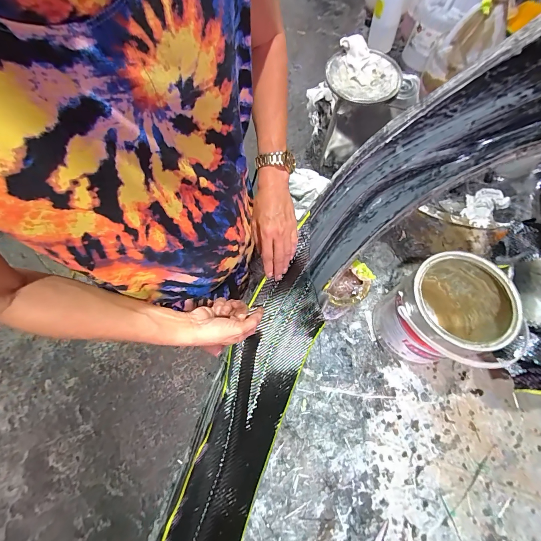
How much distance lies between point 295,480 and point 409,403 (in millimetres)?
272

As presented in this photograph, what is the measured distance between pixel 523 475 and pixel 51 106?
84.7 centimetres

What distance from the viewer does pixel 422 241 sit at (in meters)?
0.719

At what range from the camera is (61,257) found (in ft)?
0.928

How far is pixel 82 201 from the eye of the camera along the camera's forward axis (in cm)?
22.9

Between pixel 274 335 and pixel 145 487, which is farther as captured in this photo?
pixel 145 487

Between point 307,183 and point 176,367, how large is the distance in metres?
1.055

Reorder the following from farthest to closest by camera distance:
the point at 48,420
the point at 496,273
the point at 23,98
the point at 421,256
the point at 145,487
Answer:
the point at 48,420 > the point at 145,487 > the point at 421,256 > the point at 496,273 > the point at 23,98

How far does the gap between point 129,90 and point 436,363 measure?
2.268 ft

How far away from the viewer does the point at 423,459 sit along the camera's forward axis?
0.540 m

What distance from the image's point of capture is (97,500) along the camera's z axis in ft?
3.768

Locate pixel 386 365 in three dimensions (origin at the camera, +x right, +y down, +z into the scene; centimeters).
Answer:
(24.9, 20.4, 60.6)

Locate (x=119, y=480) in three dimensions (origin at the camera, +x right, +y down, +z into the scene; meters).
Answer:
(-0.627, 0.869, 1.170)

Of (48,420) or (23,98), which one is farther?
(48,420)

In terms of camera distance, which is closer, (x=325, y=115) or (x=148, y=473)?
(x=325, y=115)

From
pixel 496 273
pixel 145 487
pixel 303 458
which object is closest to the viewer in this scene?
pixel 496 273

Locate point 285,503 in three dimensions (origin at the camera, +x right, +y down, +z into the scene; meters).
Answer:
(0.027, 0.422, 0.511)

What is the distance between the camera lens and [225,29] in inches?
9.98

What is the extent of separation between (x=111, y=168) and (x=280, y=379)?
0.413m

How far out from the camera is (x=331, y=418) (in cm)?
56.5

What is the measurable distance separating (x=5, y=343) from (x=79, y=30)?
1.800m

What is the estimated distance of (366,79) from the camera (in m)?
0.579

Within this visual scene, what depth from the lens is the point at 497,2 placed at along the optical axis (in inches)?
24.55
